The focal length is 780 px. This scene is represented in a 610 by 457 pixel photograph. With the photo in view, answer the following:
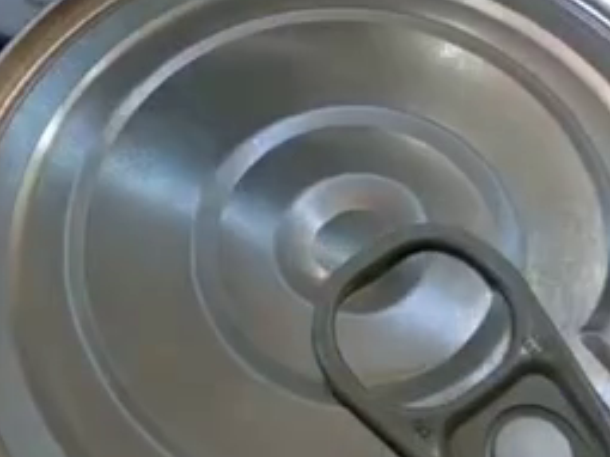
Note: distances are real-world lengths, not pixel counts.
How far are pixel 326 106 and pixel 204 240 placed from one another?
2.1 centimetres

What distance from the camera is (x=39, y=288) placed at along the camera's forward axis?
75 mm

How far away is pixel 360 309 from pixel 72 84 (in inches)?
1.56

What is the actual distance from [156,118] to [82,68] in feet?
0.03

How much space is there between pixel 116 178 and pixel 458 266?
3.6cm

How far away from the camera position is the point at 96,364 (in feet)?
0.24

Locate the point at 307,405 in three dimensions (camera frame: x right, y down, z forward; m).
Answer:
(0.000, 0.016, 0.073)

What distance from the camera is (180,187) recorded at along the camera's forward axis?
8.2 centimetres

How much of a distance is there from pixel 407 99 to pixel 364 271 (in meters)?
0.02

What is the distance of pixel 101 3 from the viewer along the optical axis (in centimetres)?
8.7

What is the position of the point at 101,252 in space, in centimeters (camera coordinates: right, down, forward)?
(-2.1, 0.2, 7.8)

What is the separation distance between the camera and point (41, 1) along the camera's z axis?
0.23 metres

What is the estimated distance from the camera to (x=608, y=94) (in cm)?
8.6

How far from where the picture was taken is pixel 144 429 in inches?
2.79

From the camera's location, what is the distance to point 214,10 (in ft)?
0.29

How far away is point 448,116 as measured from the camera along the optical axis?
0.09 metres

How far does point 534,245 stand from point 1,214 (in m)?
0.05

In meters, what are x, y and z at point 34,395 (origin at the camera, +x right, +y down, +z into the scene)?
(-0.025, 0.015, 0.071)
